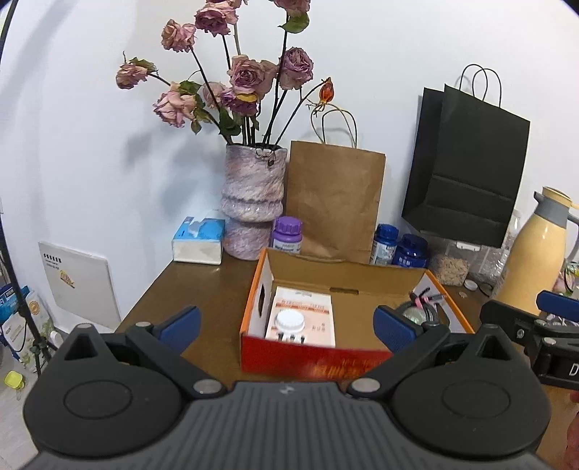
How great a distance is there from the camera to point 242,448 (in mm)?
39

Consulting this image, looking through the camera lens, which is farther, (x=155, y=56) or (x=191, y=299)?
(x=155, y=56)

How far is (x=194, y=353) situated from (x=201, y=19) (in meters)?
0.462

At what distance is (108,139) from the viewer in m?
0.589

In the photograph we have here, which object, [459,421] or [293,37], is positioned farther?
[293,37]

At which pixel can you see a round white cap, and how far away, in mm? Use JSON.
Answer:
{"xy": [290, 320], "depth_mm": 357}

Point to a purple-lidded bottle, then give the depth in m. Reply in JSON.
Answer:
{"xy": [287, 235], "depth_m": 0.533}

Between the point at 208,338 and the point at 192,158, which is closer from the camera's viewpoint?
the point at 208,338

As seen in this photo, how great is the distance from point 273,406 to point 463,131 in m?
0.594

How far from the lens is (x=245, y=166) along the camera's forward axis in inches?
18.96

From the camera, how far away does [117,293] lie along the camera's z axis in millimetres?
797

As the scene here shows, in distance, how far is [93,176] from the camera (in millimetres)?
633

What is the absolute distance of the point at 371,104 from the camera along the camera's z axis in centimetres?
52.8

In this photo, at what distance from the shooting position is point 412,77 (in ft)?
1.604

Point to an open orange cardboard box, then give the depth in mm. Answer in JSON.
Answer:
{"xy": [253, 307], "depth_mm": 334}

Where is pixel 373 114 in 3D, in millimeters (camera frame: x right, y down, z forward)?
(191, -284, 539)

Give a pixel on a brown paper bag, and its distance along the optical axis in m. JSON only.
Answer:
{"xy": [335, 203], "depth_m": 0.550}

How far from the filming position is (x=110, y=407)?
0.042 meters

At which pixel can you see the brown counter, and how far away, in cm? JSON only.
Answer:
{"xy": [203, 289], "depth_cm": 45.7}

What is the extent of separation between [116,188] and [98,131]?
0.601 feet

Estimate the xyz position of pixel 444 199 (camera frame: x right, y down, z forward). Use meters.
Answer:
(0.324, -0.088, 0.489)

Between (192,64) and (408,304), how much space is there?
67.8 centimetres
